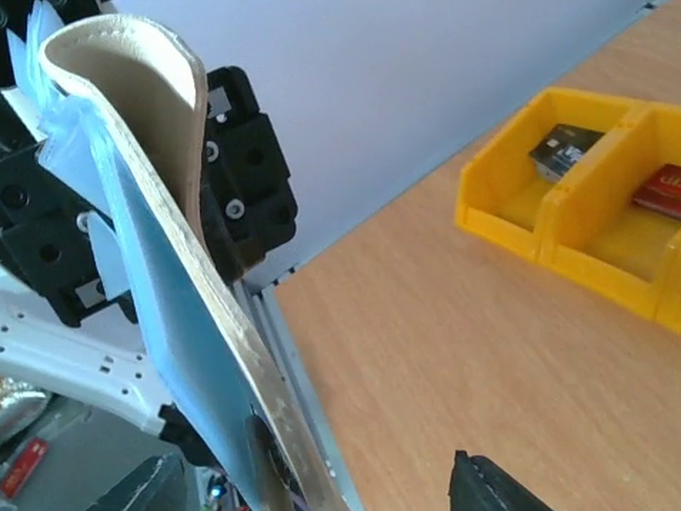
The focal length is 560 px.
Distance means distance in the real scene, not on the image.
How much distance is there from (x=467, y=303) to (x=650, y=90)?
1.088ft

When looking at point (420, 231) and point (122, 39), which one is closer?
point (122, 39)

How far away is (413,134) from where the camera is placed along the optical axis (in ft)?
2.658

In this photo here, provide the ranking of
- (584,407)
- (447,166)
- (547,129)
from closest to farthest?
(584,407) → (547,129) → (447,166)

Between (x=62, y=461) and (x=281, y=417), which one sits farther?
(x=62, y=461)

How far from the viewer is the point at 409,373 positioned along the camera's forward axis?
58.3 centimetres

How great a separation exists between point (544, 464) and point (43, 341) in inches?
17.18

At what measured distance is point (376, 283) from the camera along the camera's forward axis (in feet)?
2.272

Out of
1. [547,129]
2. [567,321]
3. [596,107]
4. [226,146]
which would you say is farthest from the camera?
[547,129]

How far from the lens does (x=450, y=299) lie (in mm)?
618

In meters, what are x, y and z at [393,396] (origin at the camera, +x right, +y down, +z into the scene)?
(0.054, 0.145, 0.573)

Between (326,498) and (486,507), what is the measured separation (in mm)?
25

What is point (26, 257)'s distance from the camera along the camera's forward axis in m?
0.188

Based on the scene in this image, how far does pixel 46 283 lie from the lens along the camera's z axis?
19.5 centimetres

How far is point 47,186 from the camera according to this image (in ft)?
0.587

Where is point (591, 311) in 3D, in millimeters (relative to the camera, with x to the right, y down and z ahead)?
(232, 53, 526)

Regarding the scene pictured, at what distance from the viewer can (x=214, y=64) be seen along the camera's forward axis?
0.667 meters

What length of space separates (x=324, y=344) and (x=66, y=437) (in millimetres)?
445

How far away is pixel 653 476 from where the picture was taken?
41.5 cm

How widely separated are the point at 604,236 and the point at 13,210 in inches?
21.09

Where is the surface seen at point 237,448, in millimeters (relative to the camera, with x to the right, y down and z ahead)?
(-16, 31, 86)

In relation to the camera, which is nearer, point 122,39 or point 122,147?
point 122,147

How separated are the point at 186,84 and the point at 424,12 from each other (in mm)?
689
